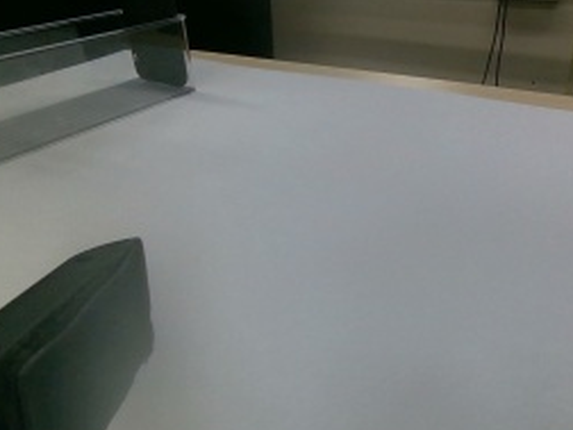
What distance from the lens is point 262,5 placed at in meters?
1.509

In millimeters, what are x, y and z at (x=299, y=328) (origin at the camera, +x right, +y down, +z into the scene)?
(6, 49, 213)

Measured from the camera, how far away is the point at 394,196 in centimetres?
29.9

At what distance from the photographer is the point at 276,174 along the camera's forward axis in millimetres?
341

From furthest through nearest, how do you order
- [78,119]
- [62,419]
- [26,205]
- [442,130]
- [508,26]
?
[508,26] → [78,119] → [442,130] → [26,205] → [62,419]

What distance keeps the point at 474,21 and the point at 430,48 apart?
15.9 cm

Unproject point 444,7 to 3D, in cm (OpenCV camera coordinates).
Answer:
(48.3, -63.2, 146.9)

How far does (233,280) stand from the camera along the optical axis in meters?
0.247

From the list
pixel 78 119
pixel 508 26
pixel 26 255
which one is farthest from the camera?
pixel 508 26

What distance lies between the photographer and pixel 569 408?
16.1 centimetres

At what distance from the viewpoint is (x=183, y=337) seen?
0.217 metres

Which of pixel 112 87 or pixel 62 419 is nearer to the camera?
pixel 62 419

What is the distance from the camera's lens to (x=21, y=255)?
285 millimetres

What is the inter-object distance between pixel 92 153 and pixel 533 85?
1409 millimetres

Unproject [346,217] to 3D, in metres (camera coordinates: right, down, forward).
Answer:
(0.035, 0.001, 0.285)

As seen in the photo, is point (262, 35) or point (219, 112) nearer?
point (219, 112)

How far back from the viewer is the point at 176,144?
1.330 ft

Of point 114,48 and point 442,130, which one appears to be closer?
point 442,130

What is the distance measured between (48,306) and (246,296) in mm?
167

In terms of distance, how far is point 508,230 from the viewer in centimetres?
25.4

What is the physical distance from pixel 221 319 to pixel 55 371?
0.160m

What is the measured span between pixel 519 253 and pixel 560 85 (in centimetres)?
140.5

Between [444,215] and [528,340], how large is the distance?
0.100m
